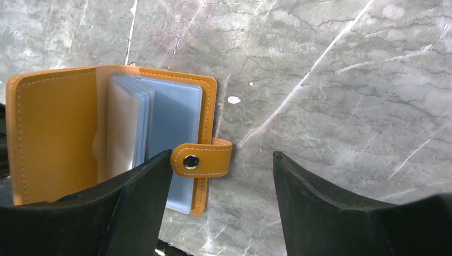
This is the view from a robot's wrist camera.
approx. length of the strap = 0.038m
the card holder at pixel (57, 98) distance from viewpoint = 0.113m
estimated depth of the strap = 0.144m
